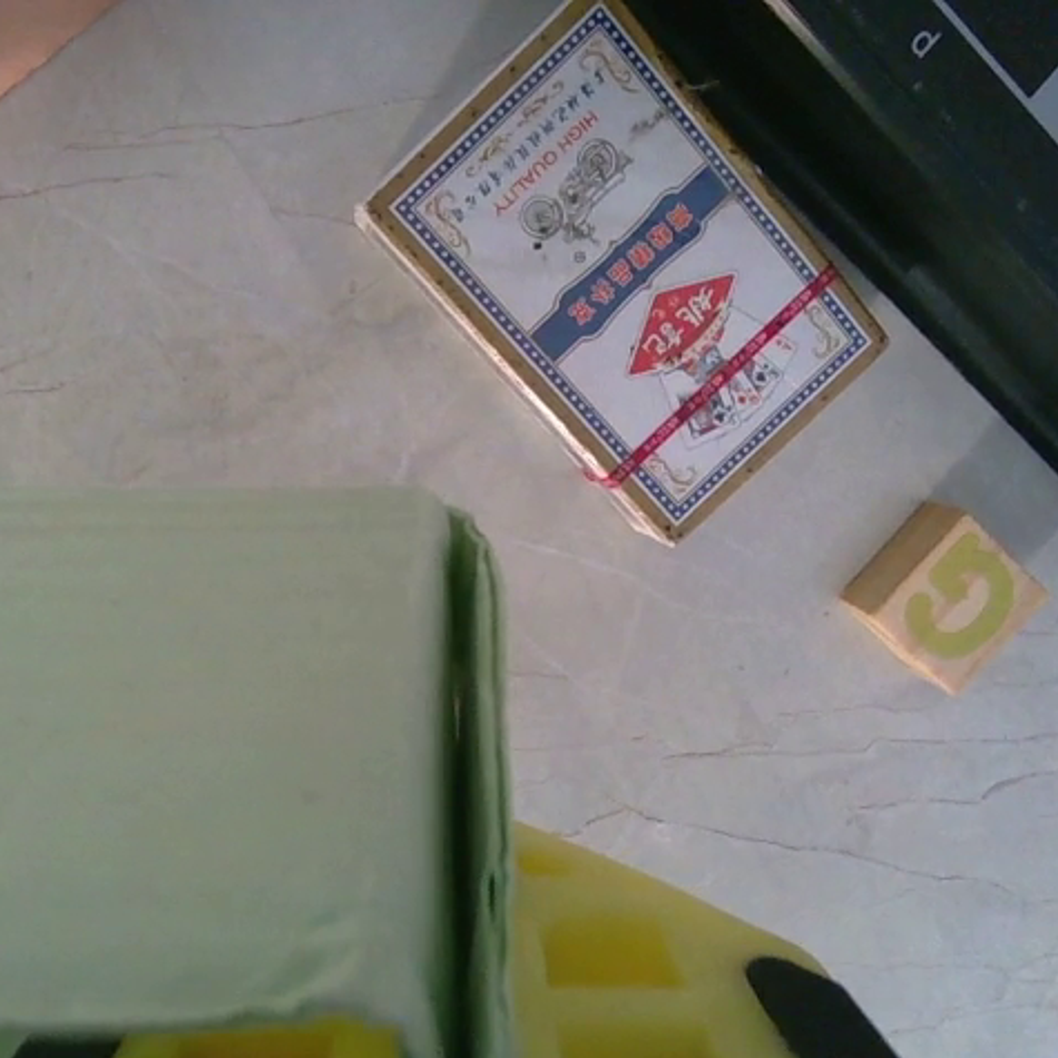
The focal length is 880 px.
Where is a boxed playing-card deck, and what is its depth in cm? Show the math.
Pixel: (584, 221)
Opposite edges: (475, 97), (785, 438)
Size in pixels = √((785 - 475)² + (438 - 97)²) = 461 px
Physical size ≈ 8.6 cm
Distance = focal length × physical size / size in pixels = 880 × 8.6 / 461 = 16.4 cm
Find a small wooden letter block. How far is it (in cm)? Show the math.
Pixel: (941, 591)
Opposite edges: (888, 542), (997, 648)
Size in pixels = √((997 - 888)² + (648 - 542)²) = 152 px
Physical size ≈ 3.2 cm
Distance = focal length × physical size / size in pixels = 880 × 3.2 / 152 = 18.5 cm
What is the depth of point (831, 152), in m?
0.158
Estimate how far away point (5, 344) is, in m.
0.171
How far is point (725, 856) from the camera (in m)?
0.210
